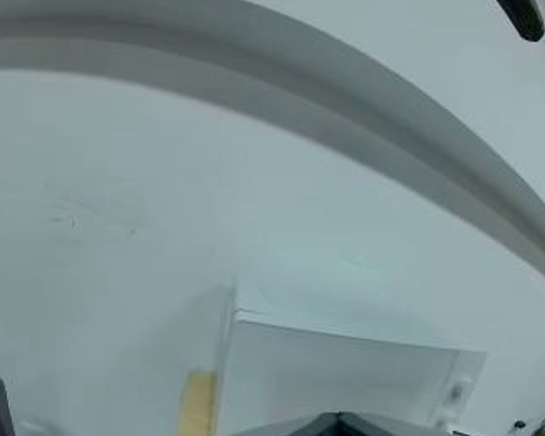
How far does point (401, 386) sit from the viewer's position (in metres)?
0.28

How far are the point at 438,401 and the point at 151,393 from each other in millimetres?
658

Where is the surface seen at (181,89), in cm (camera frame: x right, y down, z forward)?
(-21.4, -30.3, 60.0)

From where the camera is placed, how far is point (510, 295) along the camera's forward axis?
736mm

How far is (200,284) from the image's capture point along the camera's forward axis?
1.876ft

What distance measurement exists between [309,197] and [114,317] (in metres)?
0.54

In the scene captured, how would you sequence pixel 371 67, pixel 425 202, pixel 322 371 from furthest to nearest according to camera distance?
pixel 425 202, pixel 371 67, pixel 322 371

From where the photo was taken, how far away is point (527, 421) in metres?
0.76

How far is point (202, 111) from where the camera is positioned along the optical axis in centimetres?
60.3

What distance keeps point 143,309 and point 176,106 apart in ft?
1.52

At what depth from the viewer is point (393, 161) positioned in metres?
0.67

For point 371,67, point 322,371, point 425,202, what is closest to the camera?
point 322,371

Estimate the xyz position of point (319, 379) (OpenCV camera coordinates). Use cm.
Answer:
(5.1, 19.5, 26.0)

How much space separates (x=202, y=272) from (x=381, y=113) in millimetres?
616

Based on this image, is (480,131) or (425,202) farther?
(425,202)

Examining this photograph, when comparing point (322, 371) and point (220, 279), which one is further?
point (220, 279)

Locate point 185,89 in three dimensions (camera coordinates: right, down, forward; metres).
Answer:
(-0.206, -0.303, 0.601)

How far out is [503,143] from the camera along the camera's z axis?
0.55 meters

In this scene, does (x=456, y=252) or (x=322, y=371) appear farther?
(x=456, y=252)

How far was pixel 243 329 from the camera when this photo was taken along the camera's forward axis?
0.823 feet

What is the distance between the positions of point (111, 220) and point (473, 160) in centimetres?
97.7

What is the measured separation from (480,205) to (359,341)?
791mm

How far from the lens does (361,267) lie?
0.63 m
